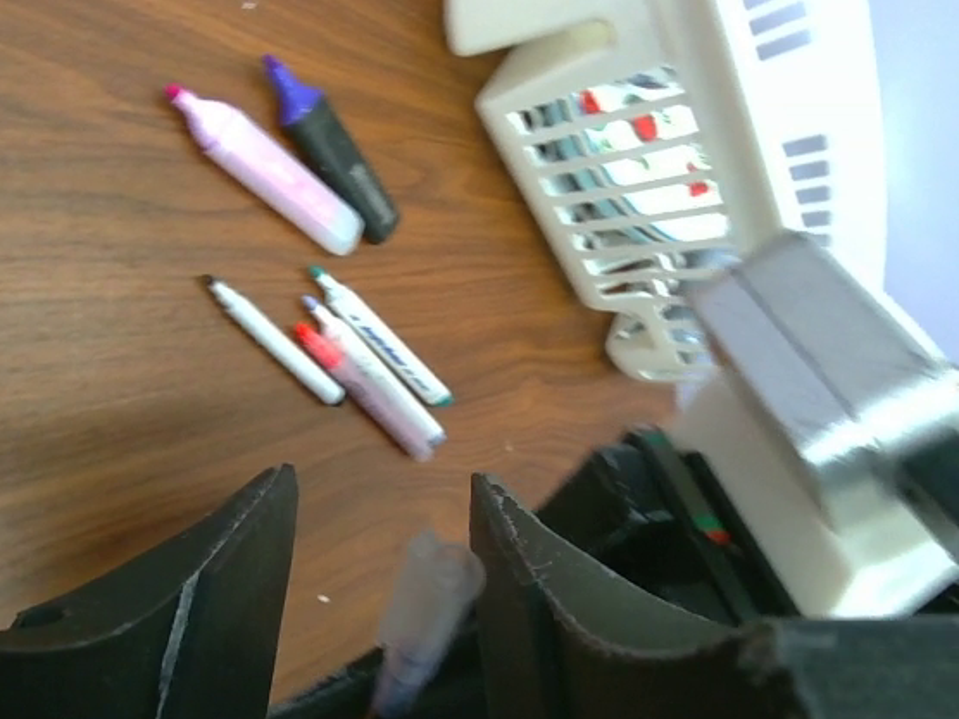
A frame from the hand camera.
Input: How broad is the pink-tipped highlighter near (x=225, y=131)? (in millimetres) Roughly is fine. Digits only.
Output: 22
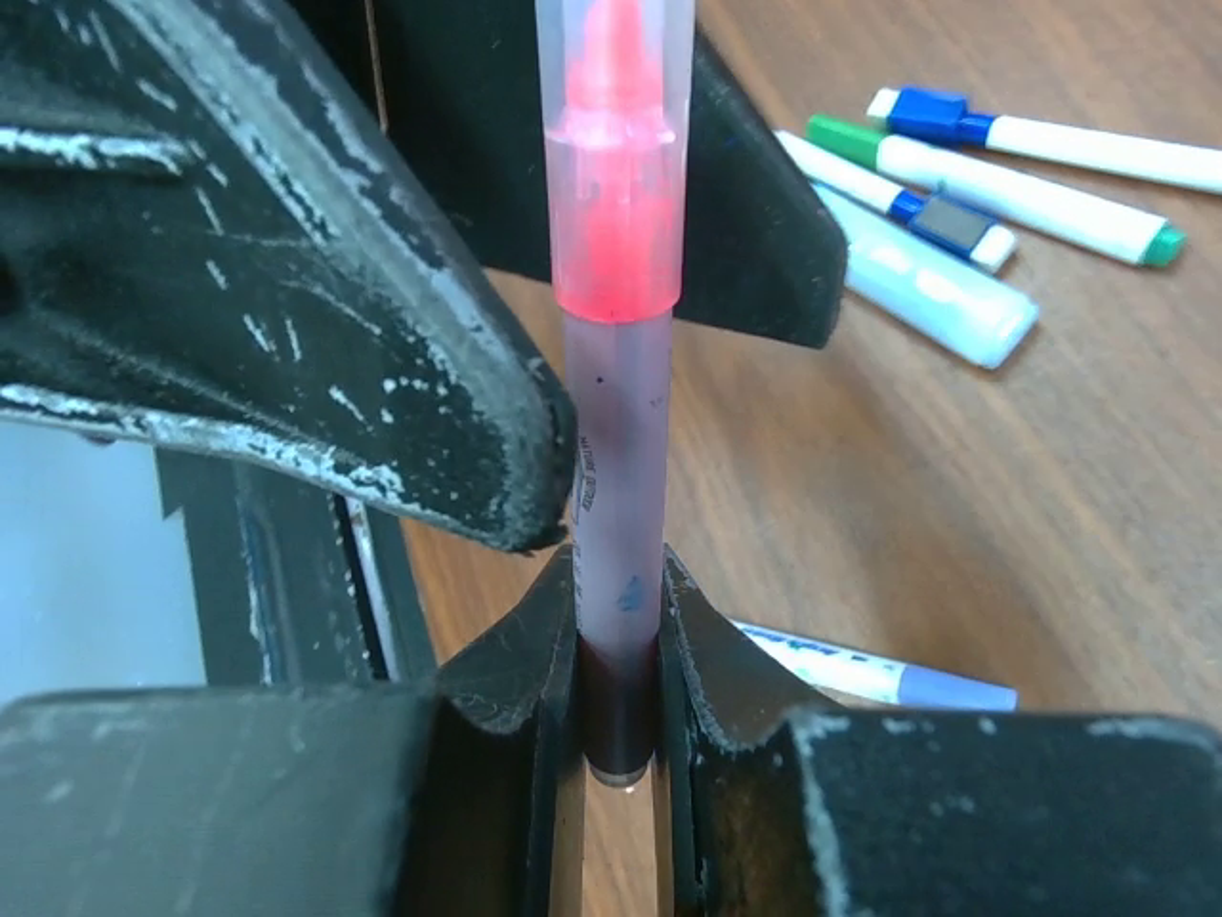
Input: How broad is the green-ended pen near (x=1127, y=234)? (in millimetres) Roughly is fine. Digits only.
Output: 14
